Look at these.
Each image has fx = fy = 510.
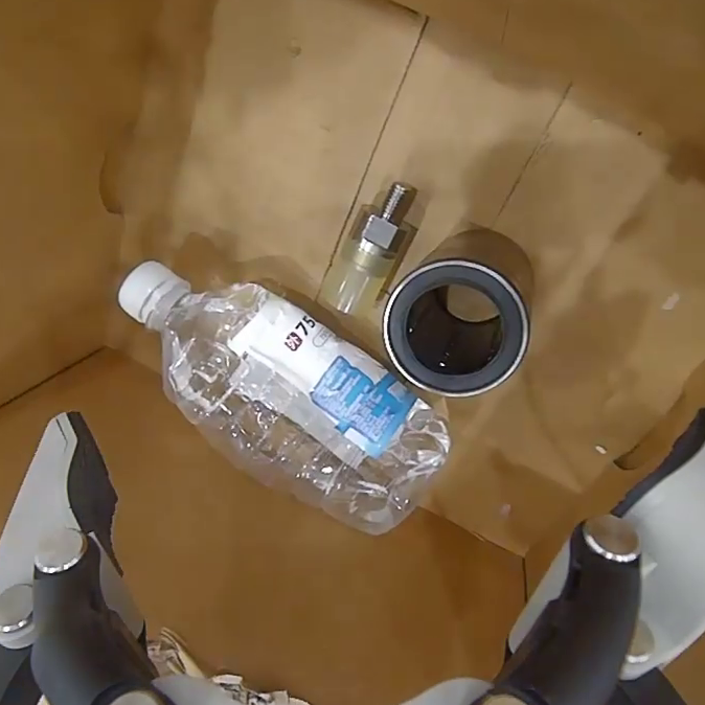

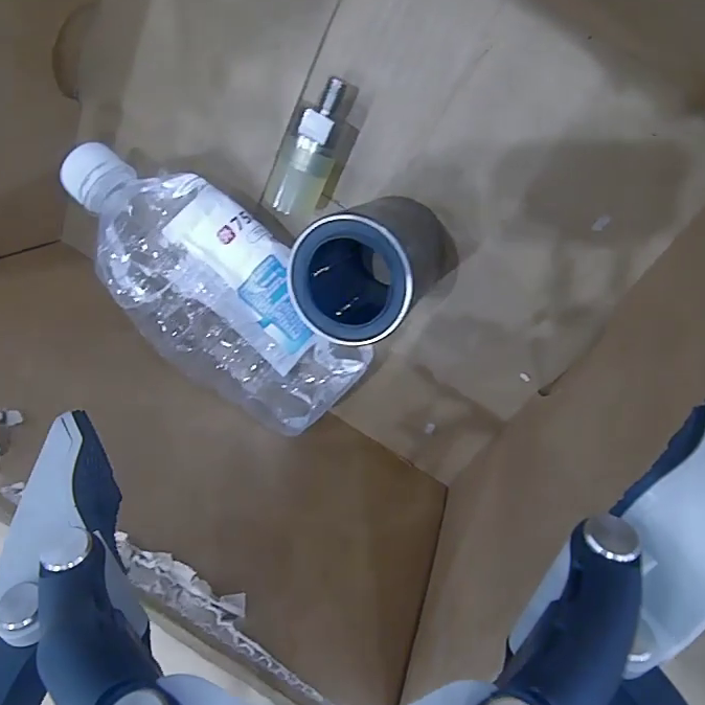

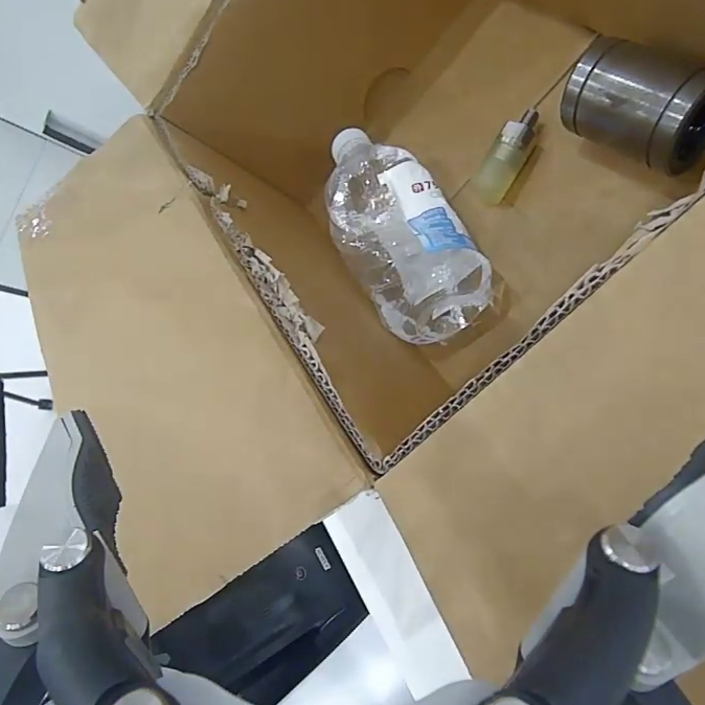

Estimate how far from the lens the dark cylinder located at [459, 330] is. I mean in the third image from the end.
Roughly 21.2 cm.
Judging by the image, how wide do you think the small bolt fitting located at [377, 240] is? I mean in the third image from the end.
Roughly 2.8 cm.
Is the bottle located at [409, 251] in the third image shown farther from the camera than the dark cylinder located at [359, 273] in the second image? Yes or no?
Yes.
